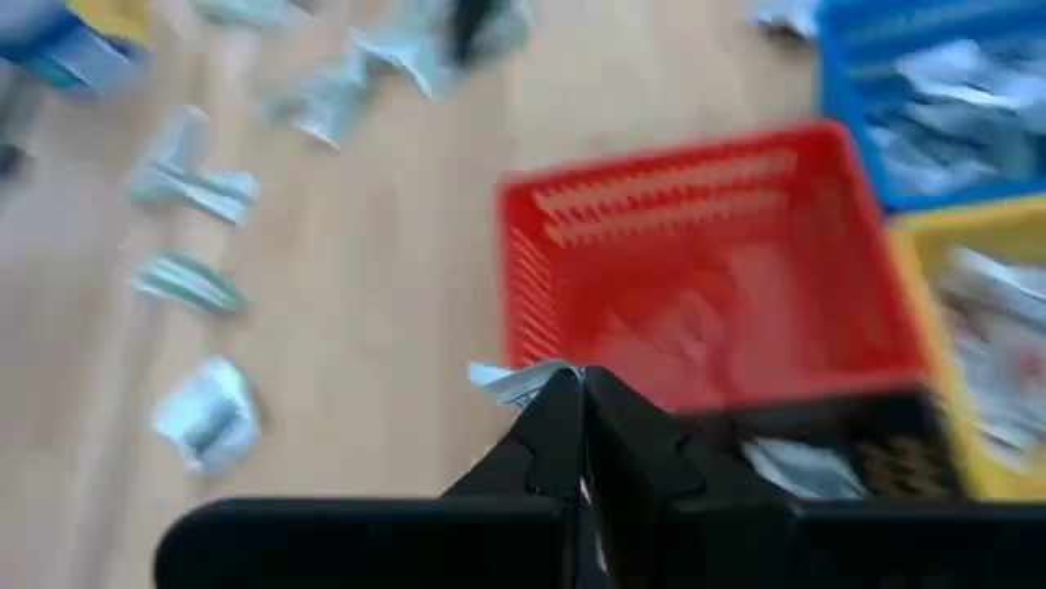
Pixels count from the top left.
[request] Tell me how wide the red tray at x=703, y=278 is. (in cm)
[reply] Roughly 14.9 cm.
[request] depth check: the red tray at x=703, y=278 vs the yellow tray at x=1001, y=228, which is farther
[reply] That's the red tray.
